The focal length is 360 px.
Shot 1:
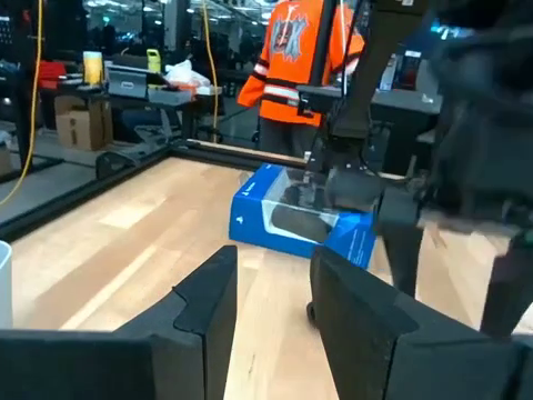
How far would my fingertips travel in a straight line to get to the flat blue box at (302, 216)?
354 millimeters.
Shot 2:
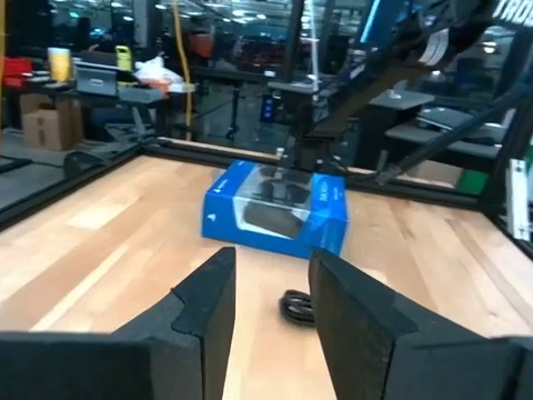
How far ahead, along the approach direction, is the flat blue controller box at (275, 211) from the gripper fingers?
330 millimeters.
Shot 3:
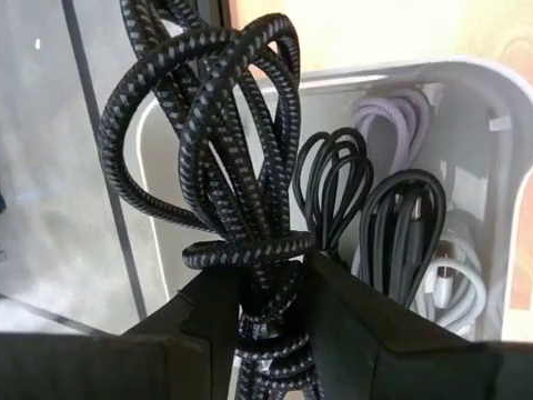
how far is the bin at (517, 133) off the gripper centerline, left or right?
Right: 98 millimeters.
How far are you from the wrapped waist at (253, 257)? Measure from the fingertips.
24 millimeters.
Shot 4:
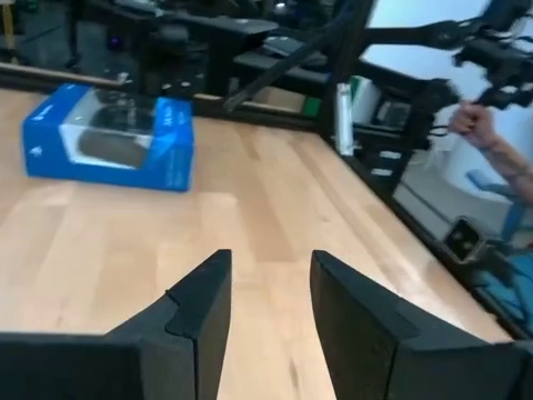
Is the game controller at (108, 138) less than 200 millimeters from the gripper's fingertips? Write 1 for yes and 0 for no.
0
